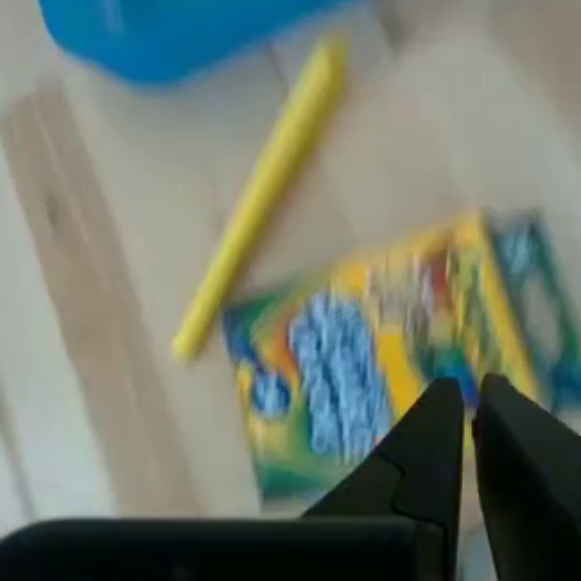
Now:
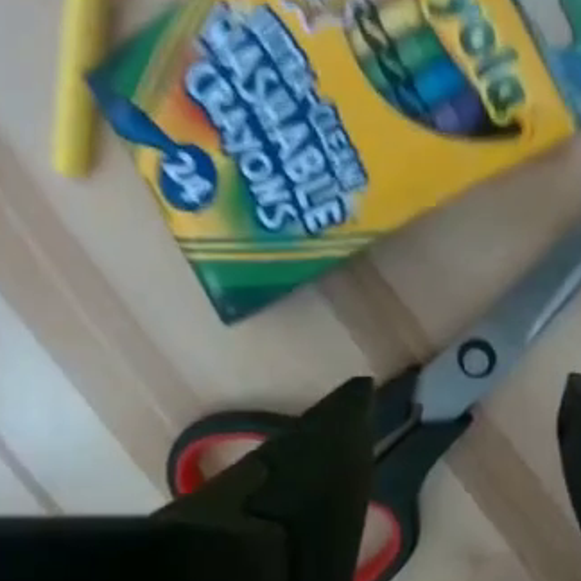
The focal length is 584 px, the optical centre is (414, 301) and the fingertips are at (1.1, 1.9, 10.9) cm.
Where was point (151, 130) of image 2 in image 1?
[254, 357]
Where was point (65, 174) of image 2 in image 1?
[175, 358]
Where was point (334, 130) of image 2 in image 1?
[380, 399]
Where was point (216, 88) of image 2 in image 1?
[307, 347]
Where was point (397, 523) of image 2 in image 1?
out of view
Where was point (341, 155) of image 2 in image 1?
[380, 417]
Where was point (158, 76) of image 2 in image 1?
[271, 323]
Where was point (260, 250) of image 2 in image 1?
[305, 465]
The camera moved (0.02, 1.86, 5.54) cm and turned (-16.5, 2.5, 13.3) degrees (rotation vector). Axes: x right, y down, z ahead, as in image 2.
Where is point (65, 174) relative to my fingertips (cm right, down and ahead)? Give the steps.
Same point in image 1: (175, 358)
Lens distortion: small
Without the rotation = (175, 358) rotated by (16.5, -2.5, -13.3) degrees = (145, 247)
Disparity in x = 145 - 65 = 80 px
Pixels from centre = 145 - 414 = -269 px
Depth = (focal length * move right - pixels from centre * move ahead) / disparity = (584 * 0.02 - (-269) * 5.54) / 80 = (11.68 - (-1490.26)) / 80 = 1501.94 / 80 = 18.8 cm
Right of the camera: about -11.4 cm
Down from the camera: about -4.1 cm
From the fingertips = (right, down, depth) - fingertips = (-11.4, -4.1, 18.8) - (1.1, 1.9, 10.9) = (-12.5, -6.0, 7.9) cm
Between the fingers? no
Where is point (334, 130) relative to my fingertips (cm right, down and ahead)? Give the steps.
Same point in image 1: (380, 399)
Lens distortion: small
Without the rotation = (380, 399) rotated by (16.5, -2.5, -13.3) degrees = (359, 239)
Disparity in y = 239 - 130 = 109 px
Pixels from centre = 239 - 301 = -62 px
Depth = (focal length * move down - pixels from centre * move ahead) / disparity = (584 * 1.86 - (-62) * 5.54) / 109 = (1086.24 - (-343.48)) / 109 = 1429.72 / 109 = 13.1 cm
Right of the camera = (x - centre x) * depth / focal length = (334 - 414) * 13.1 / 584 = -1.8 cm
Down from the camera = (y - centre y) * depth / focal length = (130 - 301) * 13.1 / 584 = -3.8 cm
From the fingertips = (right, down, depth) - fingertips = (-1.8, -3.8, 13.1) - (1.1, 1.9, 10.9) = (-2.9, -5.7, 2.2) cm
Between the fingers? no
